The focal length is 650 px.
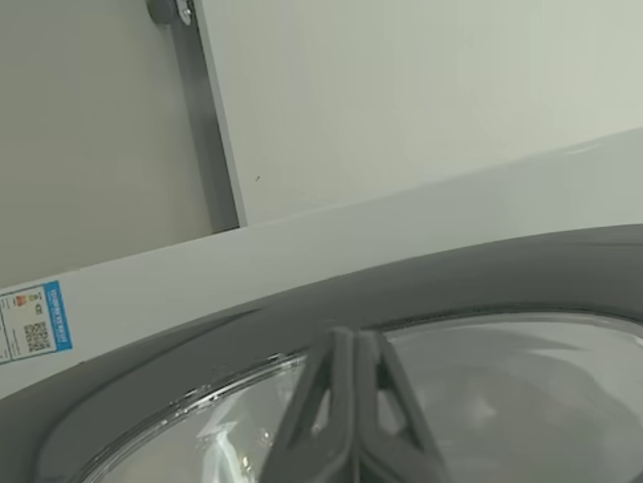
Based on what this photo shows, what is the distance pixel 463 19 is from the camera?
953 mm

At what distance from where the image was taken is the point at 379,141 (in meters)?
0.98

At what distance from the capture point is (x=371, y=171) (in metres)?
0.98

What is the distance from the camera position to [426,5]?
3.172 feet

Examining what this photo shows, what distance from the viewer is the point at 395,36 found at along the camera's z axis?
0.98 metres

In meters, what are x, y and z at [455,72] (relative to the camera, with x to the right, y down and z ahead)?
(0.198, -0.248, 0.953)

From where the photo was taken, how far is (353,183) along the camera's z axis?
984mm

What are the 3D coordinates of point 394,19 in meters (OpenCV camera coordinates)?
(0.110, -0.333, 0.978)

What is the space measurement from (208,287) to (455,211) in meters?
0.20

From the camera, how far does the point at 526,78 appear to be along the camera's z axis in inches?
36.45

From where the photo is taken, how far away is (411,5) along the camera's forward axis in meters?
0.97

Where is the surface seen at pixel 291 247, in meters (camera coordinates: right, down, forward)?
(-0.023, 0.005, 0.492)

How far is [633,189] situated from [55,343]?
0.46 m

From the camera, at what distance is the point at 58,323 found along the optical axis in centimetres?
53.0
